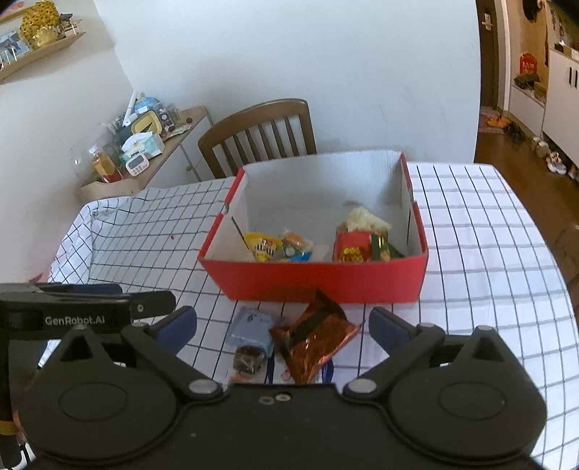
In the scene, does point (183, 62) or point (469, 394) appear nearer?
point (469, 394)

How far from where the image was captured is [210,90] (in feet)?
3.46

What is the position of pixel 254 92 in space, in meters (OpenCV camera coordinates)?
(-0.133, -0.679, 1.051)

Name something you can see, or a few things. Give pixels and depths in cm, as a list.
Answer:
- red bag (353,250): 33.4 cm
- side shelf (155,164): 83.6 cm
- red box (318,280): 31.3 cm
- pale bag (364,219): 37.8 cm
- small brown snack (248,358): 31.8 cm
- wooden chair (261,134): 102.3 cm

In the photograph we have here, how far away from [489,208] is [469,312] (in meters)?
0.22

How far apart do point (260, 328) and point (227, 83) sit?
109.7 cm

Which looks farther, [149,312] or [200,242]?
[200,242]

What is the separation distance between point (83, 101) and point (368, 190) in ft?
3.77

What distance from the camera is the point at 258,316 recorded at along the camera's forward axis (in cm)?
36.2

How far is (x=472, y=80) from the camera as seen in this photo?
2.579ft

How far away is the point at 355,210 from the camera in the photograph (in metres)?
0.40

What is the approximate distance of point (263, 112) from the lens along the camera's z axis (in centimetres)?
94.1

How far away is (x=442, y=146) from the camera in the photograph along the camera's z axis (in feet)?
3.55

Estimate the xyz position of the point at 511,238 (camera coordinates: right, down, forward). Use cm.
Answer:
(38.2, -1.4, 33.5)

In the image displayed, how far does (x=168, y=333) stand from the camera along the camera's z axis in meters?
0.09

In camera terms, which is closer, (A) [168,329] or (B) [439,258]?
(A) [168,329]

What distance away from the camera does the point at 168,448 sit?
0.04 metres

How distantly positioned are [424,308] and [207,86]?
3.974 ft
